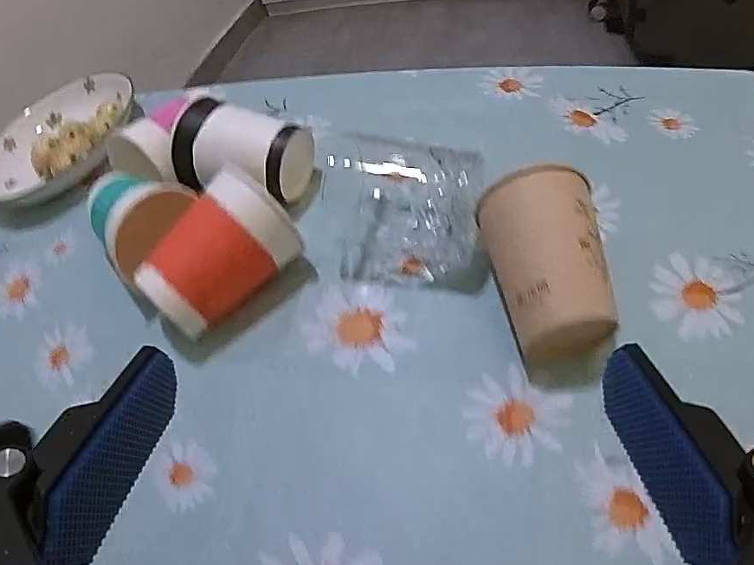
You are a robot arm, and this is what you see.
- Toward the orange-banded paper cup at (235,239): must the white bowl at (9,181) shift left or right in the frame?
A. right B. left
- A
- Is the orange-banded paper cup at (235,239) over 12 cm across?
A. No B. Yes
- A
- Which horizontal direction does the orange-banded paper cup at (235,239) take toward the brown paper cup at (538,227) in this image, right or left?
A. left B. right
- B
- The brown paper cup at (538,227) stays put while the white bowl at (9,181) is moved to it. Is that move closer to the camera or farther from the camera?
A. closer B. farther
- A
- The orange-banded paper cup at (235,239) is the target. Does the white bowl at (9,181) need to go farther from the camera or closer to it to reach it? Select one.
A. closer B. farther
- A
